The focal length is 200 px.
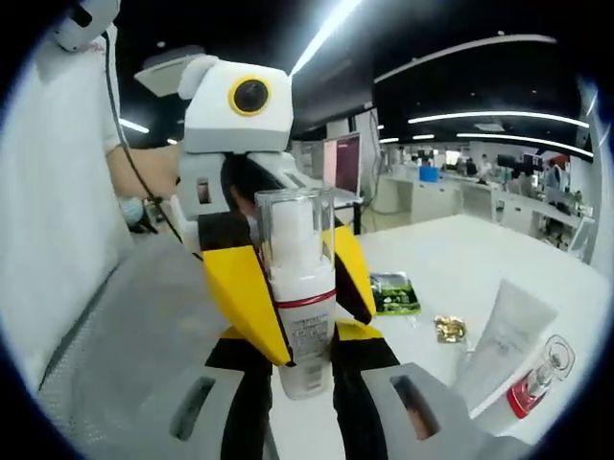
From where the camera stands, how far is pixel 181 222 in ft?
0.287

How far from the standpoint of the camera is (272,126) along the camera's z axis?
12.3cm

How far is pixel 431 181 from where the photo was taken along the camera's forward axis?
8.495ft

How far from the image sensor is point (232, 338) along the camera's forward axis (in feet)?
0.262

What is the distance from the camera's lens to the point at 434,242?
60.1 cm

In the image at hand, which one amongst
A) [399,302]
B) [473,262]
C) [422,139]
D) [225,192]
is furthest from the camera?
[422,139]

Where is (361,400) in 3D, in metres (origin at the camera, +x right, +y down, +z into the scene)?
(0.019, 0.054, 0.047)

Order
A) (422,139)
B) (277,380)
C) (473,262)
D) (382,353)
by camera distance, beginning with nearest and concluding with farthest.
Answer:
(382,353), (277,380), (473,262), (422,139)

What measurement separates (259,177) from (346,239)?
0.071 metres

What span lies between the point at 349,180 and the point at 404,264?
14.93 inches

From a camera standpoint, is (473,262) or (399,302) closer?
(399,302)

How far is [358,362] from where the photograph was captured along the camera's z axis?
0.066 meters

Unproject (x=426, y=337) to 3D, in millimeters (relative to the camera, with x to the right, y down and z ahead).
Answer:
(201, 174, 253)

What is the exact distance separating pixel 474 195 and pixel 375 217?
216.6 cm

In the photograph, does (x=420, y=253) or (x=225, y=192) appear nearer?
(x=225, y=192)

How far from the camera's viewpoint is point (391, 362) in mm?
62

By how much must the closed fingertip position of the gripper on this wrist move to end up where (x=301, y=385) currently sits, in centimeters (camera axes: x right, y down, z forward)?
(-1.2, 2.4, -4.5)

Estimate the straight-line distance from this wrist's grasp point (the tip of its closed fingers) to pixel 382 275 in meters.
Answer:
0.375

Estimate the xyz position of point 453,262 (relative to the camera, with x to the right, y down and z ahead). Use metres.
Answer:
(0.429, 0.089, 0.461)

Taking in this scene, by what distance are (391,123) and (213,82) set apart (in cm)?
573.0

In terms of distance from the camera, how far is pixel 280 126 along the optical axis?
127mm

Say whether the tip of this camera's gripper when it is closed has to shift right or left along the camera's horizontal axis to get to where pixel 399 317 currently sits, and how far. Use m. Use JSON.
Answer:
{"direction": "right", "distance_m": 0.162}

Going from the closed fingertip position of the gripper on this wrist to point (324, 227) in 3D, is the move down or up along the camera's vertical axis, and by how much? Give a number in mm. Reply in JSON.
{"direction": "up", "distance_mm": 57}

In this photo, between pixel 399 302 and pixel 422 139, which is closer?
pixel 399 302

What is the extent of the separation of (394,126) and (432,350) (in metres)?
5.644

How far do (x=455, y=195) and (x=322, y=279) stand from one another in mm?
2698

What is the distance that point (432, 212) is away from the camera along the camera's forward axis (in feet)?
7.975
